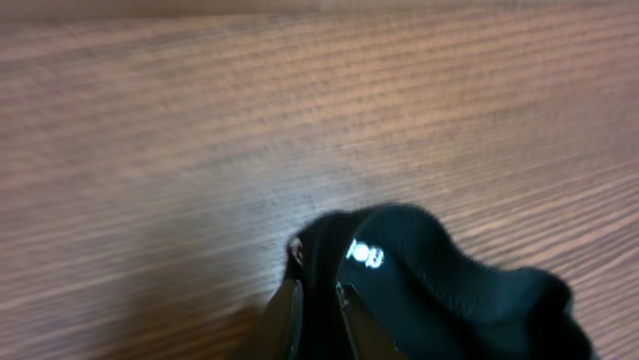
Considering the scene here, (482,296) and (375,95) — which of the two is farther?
(375,95)

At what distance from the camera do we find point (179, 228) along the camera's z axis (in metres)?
0.13

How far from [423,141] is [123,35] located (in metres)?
0.15

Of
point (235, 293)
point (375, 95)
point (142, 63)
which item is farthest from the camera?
point (375, 95)

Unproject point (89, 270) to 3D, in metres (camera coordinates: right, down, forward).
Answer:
(-0.084, 0.033, 0.117)

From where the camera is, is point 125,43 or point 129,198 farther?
point 125,43

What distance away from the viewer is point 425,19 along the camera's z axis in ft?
0.65

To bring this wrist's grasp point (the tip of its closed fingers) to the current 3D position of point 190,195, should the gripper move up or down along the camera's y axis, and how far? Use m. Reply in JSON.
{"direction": "up", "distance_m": 0.028}

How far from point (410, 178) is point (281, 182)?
6.3 centimetres

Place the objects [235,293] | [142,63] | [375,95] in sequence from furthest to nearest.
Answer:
[375,95], [142,63], [235,293]

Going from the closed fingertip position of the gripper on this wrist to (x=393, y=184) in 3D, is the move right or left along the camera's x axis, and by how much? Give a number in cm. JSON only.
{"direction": "right", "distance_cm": 3.6}

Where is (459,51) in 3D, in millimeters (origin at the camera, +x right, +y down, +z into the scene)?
(84, -78, 195)

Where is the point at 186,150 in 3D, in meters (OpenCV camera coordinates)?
(-0.058, -0.013, 0.139)

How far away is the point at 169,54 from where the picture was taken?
0.15 meters

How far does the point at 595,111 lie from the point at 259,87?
210 mm

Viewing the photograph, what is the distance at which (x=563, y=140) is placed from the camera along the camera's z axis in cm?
19.0

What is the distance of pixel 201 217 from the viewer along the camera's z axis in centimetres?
13.1

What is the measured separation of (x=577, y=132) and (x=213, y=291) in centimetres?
22.1

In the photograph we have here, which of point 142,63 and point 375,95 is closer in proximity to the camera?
point 142,63

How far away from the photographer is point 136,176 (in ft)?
0.43

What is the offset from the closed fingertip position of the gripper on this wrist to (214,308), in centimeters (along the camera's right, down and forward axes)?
(-3.9, 1.4, 2.6)

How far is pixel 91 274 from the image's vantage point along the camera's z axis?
11.7 cm

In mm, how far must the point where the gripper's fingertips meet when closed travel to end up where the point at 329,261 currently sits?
30

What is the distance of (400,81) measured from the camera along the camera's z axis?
17.7 cm

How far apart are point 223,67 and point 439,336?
0.511 feet

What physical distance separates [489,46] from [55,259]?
0.25 metres

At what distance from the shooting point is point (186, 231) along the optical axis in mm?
128
